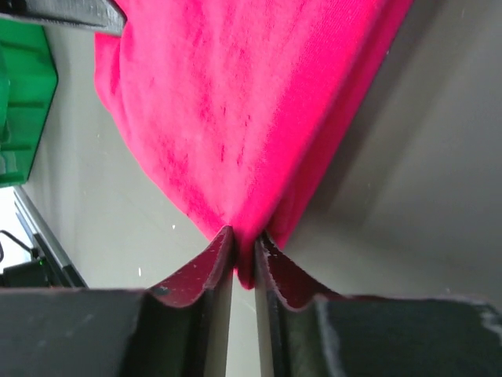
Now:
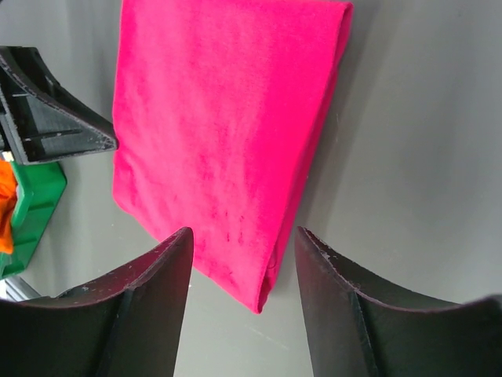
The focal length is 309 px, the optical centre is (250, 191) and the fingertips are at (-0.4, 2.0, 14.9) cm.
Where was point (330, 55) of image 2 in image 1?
out of view
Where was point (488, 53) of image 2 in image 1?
out of view
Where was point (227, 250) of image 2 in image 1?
[218, 177]
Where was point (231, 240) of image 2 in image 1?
[226, 160]
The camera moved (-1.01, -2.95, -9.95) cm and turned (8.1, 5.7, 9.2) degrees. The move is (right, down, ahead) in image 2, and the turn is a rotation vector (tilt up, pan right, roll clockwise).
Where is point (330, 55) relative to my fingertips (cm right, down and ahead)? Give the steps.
In image 1: out of view, so can't triangulate
Estimated depth ≈ 16.9 cm
Right of the camera = (x - centre x) * depth / focal length = (330 - 250) * 16.9 / 309 = 4.4 cm
Down from the camera = (y - centre y) * depth / focal length = (55 - 191) * 16.9 / 309 = -7.4 cm
From the fingertips = (right, down, depth) - fingertips = (4.4, -7.4, 16.9) - (-0.4, 2.0, 14.9) = (4.8, -9.4, 2.0) cm
Would closing now pinch that exact spot? no
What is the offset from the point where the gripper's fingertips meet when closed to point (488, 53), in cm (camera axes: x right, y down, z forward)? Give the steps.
In image 1: out of view, so can't triangulate
Estimated depth ≈ 15.2 cm
Right of the camera ≈ 11.9 cm
Down from the camera ≈ -6.9 cm
From the fingertips = (right, down, depth) - fingertips = (11.9, -6.9, 15.2) - (-0.4, 2.0, 14.9) = (12.3, -8.9, 0.3) cm
Would closing now pinch that exact spot? no
